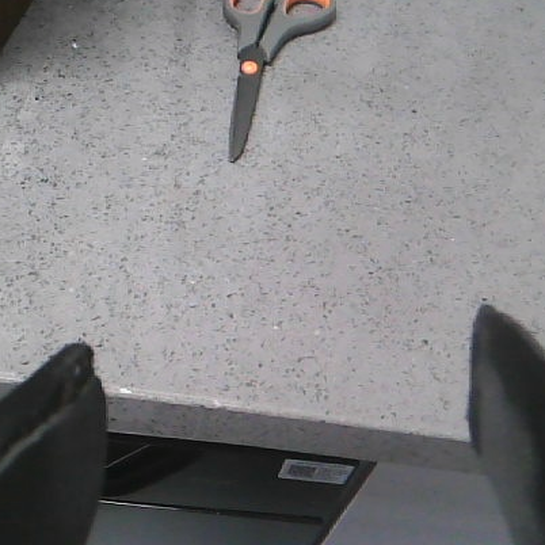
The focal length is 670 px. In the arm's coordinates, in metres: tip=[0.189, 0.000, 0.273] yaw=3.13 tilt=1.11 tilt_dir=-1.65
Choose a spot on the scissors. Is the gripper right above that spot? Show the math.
Scissors: at (269, 26)
Going straight down, the gripper lands: below the image
Error right in the image ≈ 0.008 m
Error up in the image ≈ 0.345 m
Image right, in the arm's axes = (cos(yaw), sin(yaw)) = (cos(3.13), sin(3.13)) = (-1.000, 0.012)
Image up, in the arm's axes = (-sin(yaw), cos(yaw)) = (-0.012, -1.000)
Move = error right × image right + error up × image up = 0.008 × (-1.000, 0.012) + 0.345 × (-0.012, -1.000) = (-0.012, -0.345) m
Target = tip + move = (0.189, 0.000) + (-0.012, -0.345) = (0.177, -0.345) m
Length of the move = √((-0.012)² + (-0.345)²) = 0.345 m
Lined up (within 0.02 m)? 0.345 ≥ 0.02, so no
